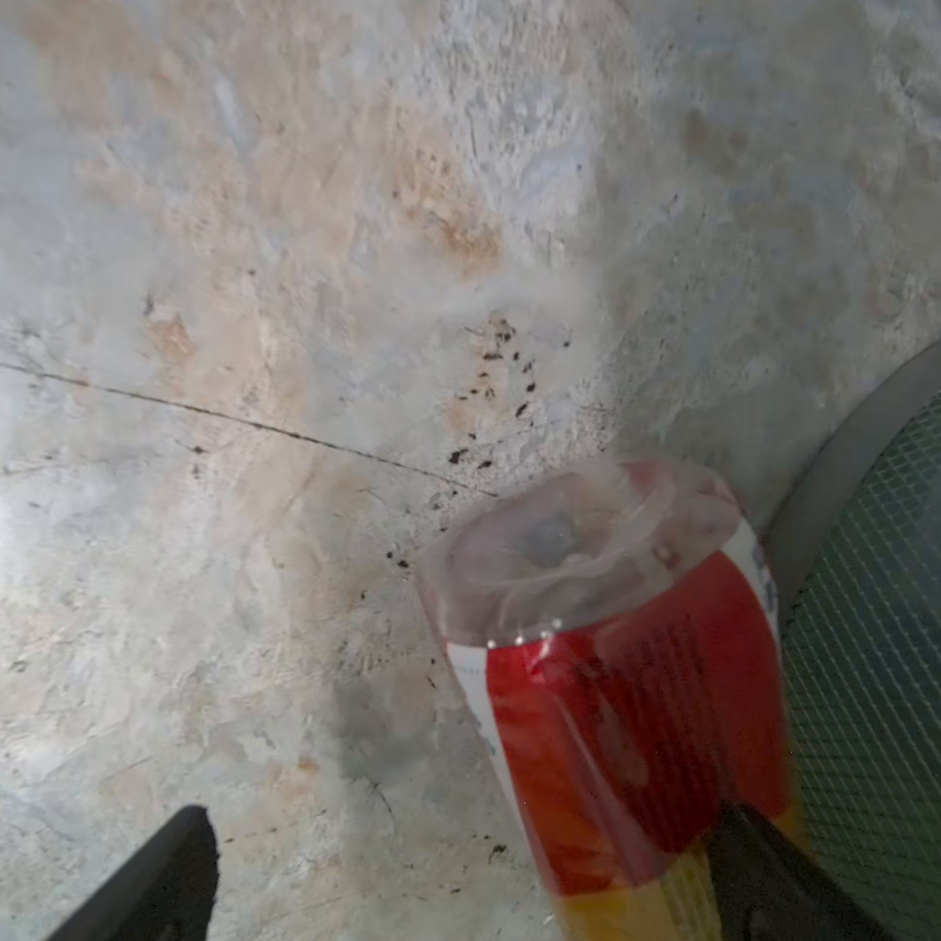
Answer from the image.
The red-orange labelled bottle seen at (618, 714) is located 3.4 cm from the end effector's fingertips.
